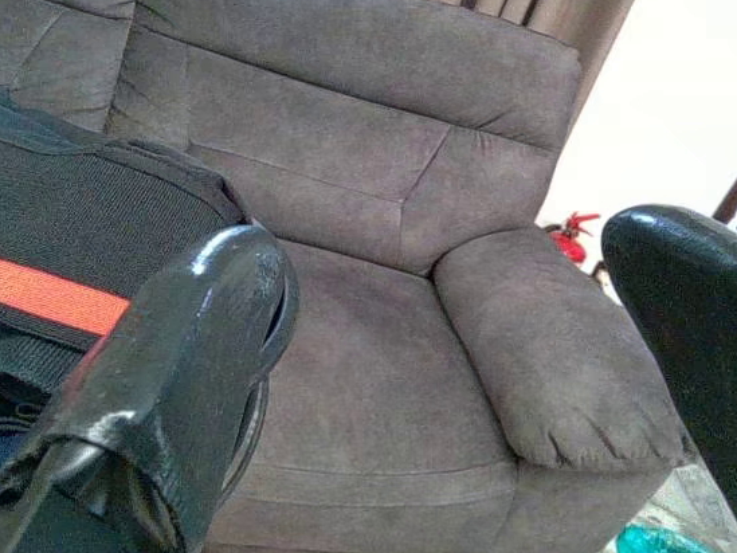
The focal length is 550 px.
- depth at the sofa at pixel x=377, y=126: 40.4 inches.
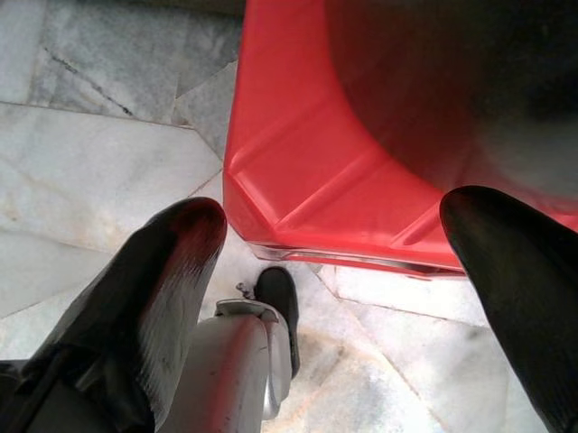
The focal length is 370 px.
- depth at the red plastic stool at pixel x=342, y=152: 8.6 inches.
